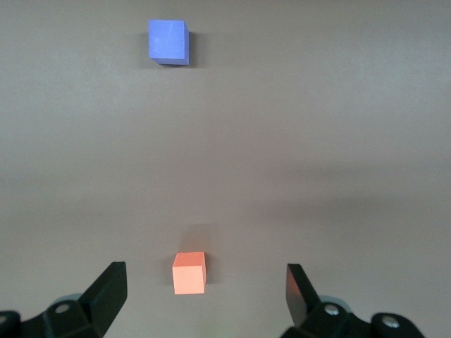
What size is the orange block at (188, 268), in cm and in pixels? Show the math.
Physical span ≈ 8.4 cm
Edges: (188, 252), (190, 294)
Span in pixels = √((190 - 188)² + (294 - 252)²) = 42 px
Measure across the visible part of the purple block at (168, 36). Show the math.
Physical span ≈ 7.0 cm
Edges: (168, 20), (168, 64)
Span in pixels = 64 - 20 = 44 px
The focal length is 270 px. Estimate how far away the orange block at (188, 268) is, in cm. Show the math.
Depth = focal length × physical span / span in pixels = 270 × 8.4 / 42 = 54.0 cm
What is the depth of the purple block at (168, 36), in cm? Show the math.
Depth = focal length × physical span / span in pixels = 270 × 7.0 / 44 = 43.0 cm
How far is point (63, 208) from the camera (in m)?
0.57
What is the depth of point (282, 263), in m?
0.60
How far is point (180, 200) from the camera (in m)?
0.57
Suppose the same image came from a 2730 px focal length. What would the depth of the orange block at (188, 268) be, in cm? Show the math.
Depth = focal length × physical span / span in pixels = 2730 × 8.4 / 42 = 546.0 cm
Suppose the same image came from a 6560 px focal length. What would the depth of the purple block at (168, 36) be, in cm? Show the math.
Depth = focal length × physical span / span in pixels = 6560 × 7.0 / 44 = 1043.6 cm
